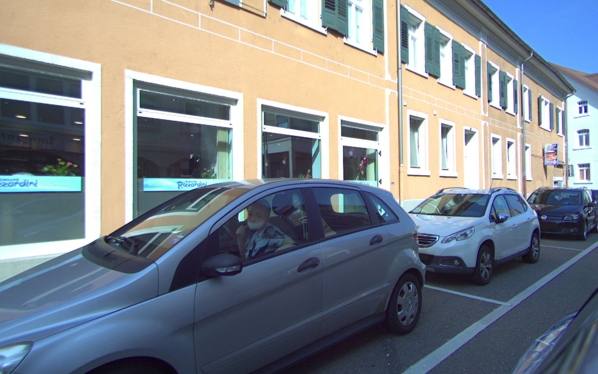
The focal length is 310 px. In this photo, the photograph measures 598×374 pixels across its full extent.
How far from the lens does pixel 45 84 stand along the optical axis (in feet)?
18.6

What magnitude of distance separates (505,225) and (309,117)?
4400 millimetres

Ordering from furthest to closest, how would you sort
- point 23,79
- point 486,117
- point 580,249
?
point 486,117 → point 580,249 → point 23,79

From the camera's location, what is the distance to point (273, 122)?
808cm

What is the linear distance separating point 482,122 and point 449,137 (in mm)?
2729

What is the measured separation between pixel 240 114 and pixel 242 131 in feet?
1.02

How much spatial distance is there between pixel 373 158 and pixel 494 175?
27.0ft

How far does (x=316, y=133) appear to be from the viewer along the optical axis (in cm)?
747

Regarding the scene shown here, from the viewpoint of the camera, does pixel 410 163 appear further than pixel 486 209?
Yes

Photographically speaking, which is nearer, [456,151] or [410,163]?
[410,163]

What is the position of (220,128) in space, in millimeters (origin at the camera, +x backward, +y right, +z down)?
(-6276, -1581, -1133)

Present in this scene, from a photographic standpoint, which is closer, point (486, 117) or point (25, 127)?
point (25, 127)

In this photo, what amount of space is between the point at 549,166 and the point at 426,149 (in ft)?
49.2

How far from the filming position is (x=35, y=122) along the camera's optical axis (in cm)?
842

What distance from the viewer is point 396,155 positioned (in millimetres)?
9322

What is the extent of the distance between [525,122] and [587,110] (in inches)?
830

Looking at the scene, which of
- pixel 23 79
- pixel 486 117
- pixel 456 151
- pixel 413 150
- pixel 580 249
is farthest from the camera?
pixel 486 117

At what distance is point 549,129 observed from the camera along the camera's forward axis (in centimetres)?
2038

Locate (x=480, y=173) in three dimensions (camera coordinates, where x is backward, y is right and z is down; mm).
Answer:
(-13332, 7614, -552)

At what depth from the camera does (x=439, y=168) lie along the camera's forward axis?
1105cm

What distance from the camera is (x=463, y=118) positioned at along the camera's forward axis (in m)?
12.4

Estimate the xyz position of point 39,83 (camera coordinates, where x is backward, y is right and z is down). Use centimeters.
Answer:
(-559, -471, -181)

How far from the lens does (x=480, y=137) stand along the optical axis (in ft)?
44.0
